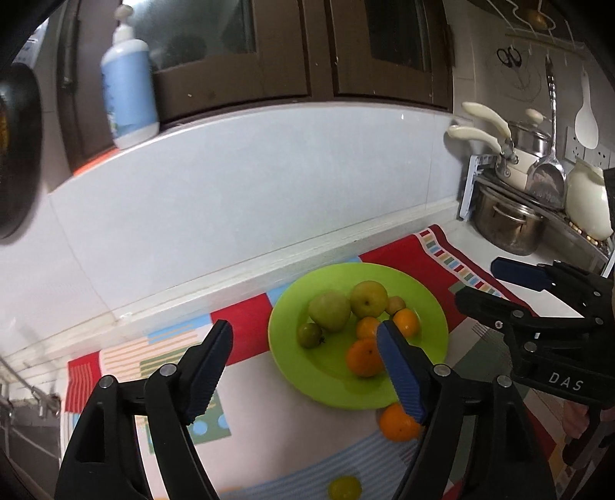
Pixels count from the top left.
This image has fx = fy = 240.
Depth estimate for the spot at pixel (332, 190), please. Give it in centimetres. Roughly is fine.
Looks like 32 centimetres.
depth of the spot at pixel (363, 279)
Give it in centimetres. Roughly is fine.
About 33 centimetres.
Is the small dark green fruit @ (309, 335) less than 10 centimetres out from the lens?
Nope.
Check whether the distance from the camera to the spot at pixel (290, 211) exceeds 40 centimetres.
Nope.
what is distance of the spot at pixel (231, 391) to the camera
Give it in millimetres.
Roughly 224 millimetres.
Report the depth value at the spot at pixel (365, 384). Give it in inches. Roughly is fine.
It's about 8 inches away.
